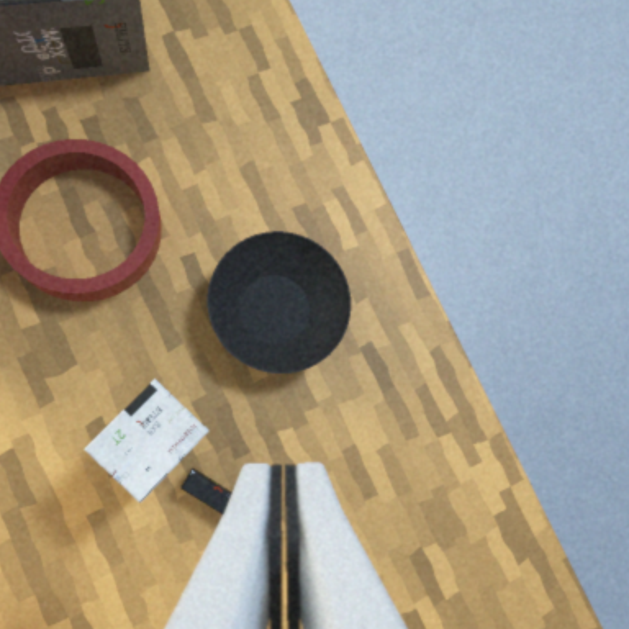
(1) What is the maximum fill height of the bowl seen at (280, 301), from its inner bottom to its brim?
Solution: About 1.0 in.
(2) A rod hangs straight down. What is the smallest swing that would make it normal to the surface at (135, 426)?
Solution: About 0°.
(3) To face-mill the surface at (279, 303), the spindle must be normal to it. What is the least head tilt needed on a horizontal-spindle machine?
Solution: About 90°.
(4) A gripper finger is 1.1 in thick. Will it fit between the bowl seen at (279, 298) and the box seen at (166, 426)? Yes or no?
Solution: Yes.
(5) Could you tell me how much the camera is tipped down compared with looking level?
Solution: About 75°.
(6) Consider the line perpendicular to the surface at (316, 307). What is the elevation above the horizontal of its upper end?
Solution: About 51°.
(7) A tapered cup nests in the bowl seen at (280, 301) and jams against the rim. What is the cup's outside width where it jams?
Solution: About 3.3 in.
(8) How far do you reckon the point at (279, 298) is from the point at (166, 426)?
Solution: About 5.5 in.
